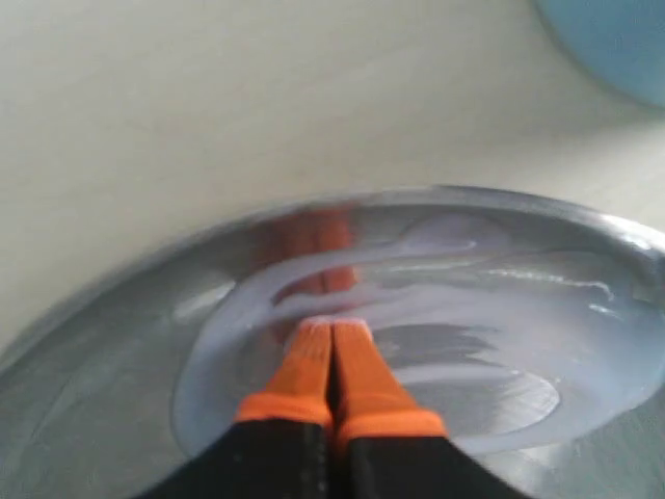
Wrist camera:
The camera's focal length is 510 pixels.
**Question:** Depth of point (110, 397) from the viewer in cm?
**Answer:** 12.1 cm

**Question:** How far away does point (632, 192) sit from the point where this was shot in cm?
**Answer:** 12.3 cm

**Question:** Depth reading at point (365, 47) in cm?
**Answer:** 11.7 cm

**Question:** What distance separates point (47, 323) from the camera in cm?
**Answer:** 11.7 cm

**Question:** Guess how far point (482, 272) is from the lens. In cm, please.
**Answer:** 12.1 cm

